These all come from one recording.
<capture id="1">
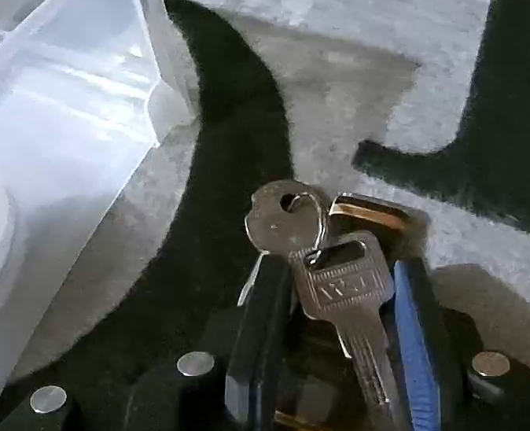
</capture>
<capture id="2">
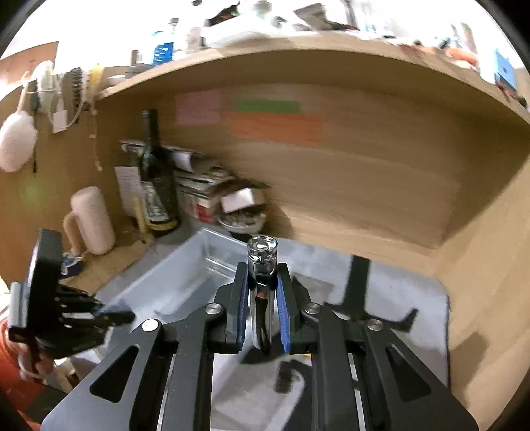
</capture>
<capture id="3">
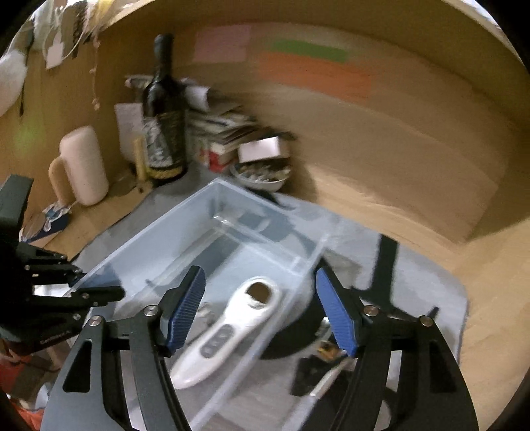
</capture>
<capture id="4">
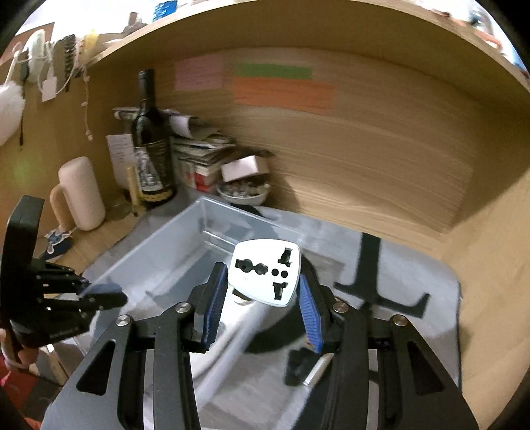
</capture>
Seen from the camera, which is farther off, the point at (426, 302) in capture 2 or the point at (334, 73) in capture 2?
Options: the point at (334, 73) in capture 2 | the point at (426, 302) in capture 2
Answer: the point at (426, 302) in capture 2
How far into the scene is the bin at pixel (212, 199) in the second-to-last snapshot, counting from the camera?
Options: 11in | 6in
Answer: 11in
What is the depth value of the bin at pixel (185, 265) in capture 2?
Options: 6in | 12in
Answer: 12in
